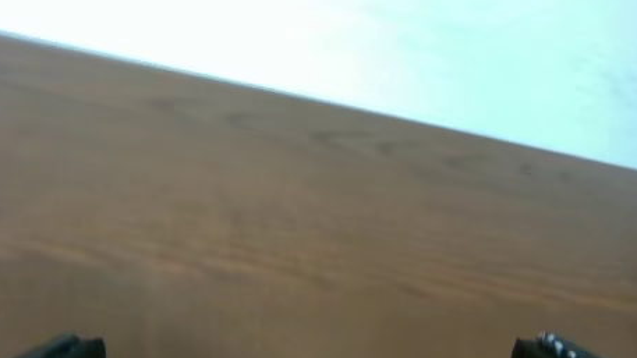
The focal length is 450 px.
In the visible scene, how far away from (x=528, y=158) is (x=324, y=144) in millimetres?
369

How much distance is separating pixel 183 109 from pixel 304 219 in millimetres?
208

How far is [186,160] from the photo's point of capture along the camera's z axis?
455 mm

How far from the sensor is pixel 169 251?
1.167ft

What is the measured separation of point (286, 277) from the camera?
0.37 metres

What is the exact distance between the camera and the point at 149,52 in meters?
0.58

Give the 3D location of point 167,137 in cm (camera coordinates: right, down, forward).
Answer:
(-15.9, -4.4, 47.8)

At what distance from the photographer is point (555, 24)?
64.8 centimetres

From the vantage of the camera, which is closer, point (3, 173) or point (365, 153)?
point (3, 173)

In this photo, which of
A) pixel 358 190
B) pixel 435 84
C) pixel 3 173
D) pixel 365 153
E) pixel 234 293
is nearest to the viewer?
pixel 234 293

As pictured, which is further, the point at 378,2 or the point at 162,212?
the point at 378,2

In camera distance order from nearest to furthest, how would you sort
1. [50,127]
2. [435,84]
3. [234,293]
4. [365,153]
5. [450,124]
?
[234,293], [50,127], [365,153], [435,84], [450,124]

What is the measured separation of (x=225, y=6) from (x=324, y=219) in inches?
11.91

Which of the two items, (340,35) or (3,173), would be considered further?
(340,35)

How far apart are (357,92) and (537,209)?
0.961 feet

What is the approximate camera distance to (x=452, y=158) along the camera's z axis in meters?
0.65

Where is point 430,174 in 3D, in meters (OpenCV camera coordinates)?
(0.144, -0.005, 0.589)

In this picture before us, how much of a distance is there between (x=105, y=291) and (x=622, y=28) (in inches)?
29.59

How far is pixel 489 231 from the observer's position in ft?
1.72

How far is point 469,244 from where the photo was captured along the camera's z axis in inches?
19.38

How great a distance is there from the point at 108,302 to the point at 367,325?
0.19 metres

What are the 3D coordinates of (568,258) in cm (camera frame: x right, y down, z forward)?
(29.4, 9.4, 53.1)

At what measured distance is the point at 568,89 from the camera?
715mm
